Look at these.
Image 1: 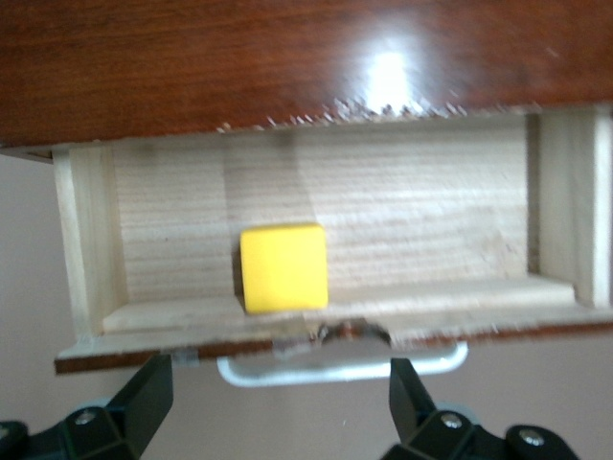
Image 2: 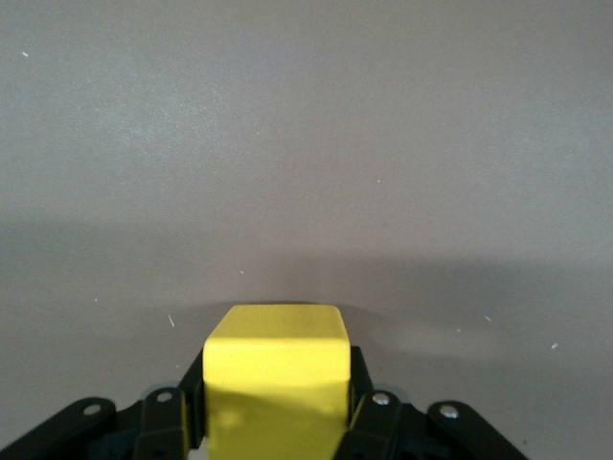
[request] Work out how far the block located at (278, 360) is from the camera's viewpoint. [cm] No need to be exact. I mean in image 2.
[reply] 13
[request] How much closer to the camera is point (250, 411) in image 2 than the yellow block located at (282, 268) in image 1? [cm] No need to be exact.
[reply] 9
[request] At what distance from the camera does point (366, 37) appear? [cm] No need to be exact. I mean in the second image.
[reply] 17
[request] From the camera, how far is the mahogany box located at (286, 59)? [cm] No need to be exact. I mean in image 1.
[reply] 17
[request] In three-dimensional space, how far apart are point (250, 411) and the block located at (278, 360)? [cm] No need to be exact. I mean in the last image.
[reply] 2
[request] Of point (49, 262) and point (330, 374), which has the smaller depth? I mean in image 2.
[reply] point (330, 374)
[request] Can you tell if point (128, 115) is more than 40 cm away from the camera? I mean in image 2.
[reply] no
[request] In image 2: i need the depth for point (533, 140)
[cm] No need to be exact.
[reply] 17
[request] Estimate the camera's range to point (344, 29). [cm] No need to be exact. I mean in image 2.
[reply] 17
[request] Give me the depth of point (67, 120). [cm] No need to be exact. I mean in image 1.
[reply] 17
